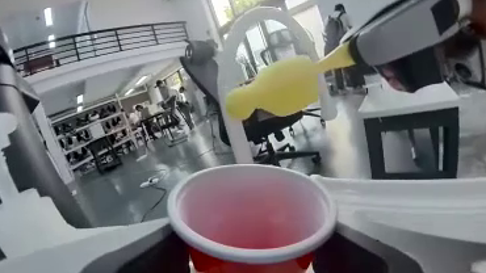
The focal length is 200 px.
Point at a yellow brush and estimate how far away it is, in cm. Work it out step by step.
Position in the image: (284, 89)
Opposite edges: (281, 61), (299, 109)
Apparent size = sqrt((299 - 281)**2 + (109 - 61)**2) = 51 px
True size ~ 2.9 cm
Depth = focal length * true size / apparent size = 200 * 2.9 / 51 = 11.4 cm
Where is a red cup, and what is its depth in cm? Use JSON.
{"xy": [251, 225], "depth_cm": 11.0}
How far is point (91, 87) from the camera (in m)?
4.55
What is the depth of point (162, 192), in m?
1.84
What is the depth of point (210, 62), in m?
1.48
